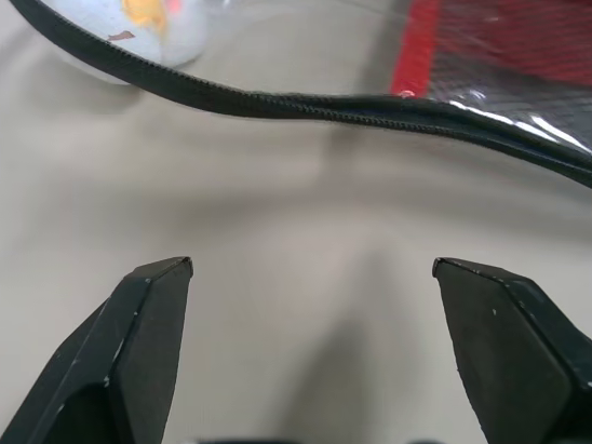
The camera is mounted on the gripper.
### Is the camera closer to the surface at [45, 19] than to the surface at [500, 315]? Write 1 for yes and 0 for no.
0

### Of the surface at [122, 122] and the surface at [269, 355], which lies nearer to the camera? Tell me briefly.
Going with the surface at [269, 355].

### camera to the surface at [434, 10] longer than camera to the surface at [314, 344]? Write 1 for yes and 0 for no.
1

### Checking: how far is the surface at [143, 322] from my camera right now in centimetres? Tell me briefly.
Somewhere near 6.7 cm.

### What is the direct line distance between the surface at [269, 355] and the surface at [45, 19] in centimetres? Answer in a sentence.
I get 11.8 cm.

